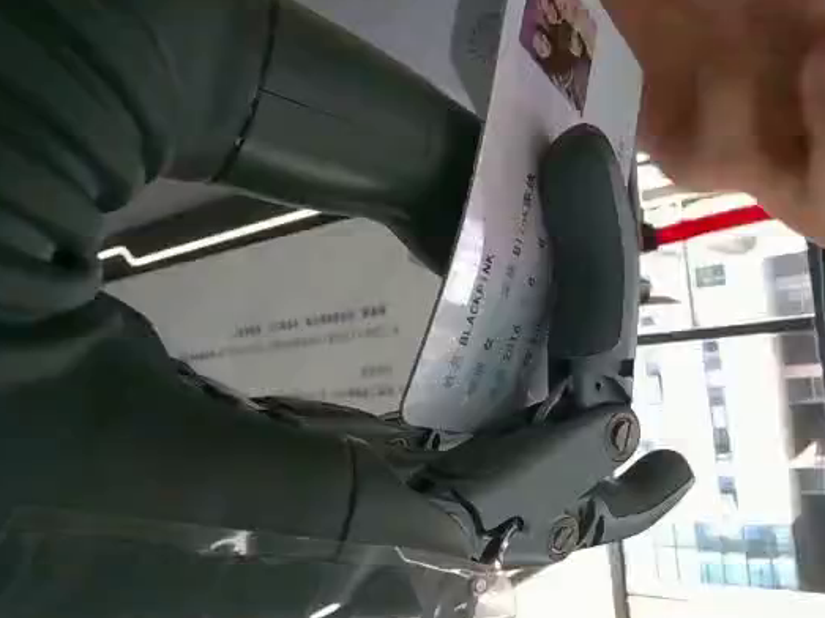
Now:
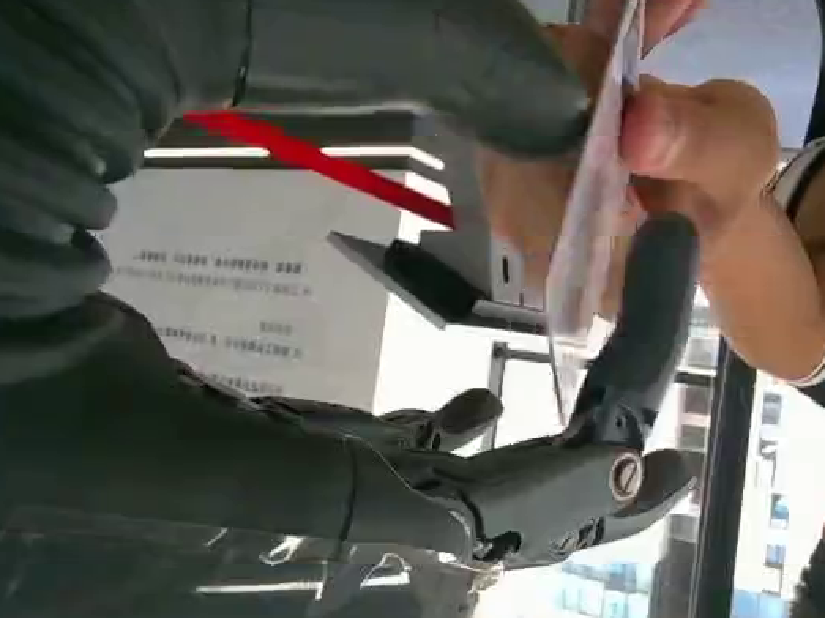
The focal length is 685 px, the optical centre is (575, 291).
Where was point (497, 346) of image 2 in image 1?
hidden
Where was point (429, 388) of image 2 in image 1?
hidden
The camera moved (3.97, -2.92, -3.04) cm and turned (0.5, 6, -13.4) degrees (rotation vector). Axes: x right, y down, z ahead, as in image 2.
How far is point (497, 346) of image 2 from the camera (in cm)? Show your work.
Same point in image 1: hidden, so can't triangulate
Depth by eye ≈ 382.3 cm
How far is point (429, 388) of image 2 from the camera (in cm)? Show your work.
Same point in image 1: hidden, so can't triangulate
Depth by eye ≈ 320.5 cm
